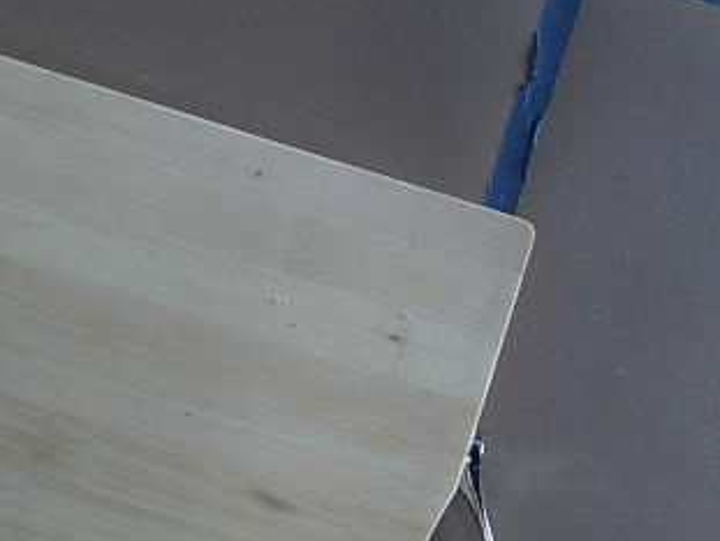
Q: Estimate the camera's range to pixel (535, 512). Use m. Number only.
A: 0.323
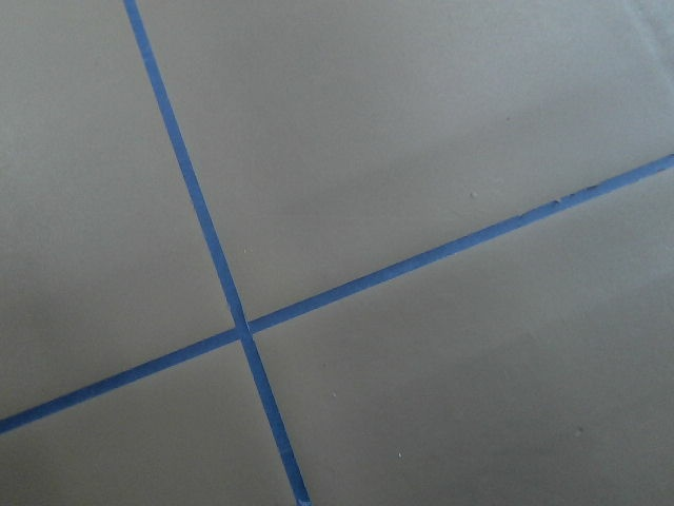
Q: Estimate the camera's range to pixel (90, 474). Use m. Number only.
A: 0.361
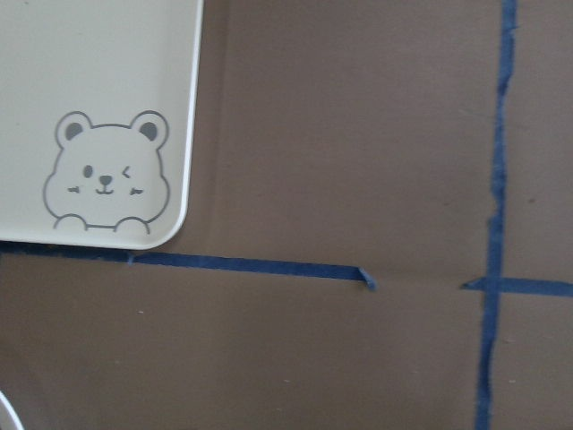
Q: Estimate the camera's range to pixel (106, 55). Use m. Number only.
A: 0.349
